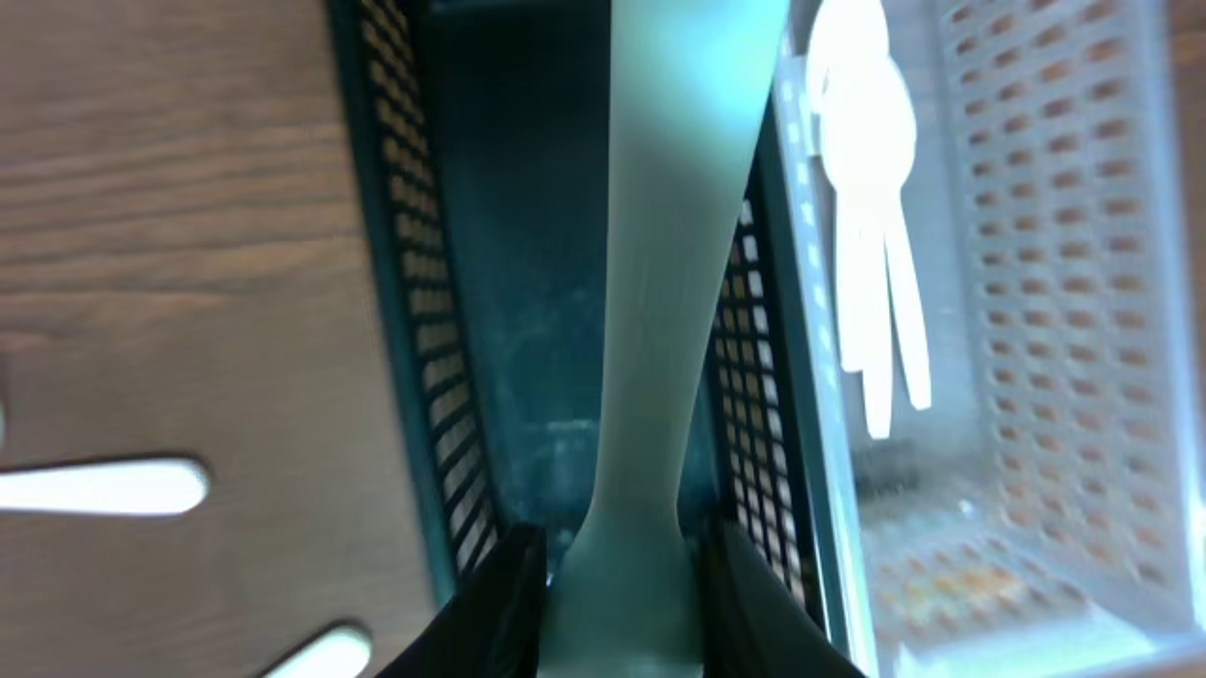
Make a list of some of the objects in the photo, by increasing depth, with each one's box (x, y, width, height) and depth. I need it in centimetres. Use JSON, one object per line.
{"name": "white utensil handle", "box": [0, 460, 209, 56], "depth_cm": 25.5}
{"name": "black plastic basket", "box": [330, 0, 516, 650], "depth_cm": 26.2}
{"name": "white plastic basket", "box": [774, 0, 432, 676], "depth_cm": 26.7}
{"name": "white utensil handle", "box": [835, 192, 34, 181], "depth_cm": 27.5}
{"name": "white utensil handle", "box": [886, 200, 45, 211], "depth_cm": 28.2}
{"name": "white utensil handle", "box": [861, 218, 32, 221], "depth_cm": 28.2}

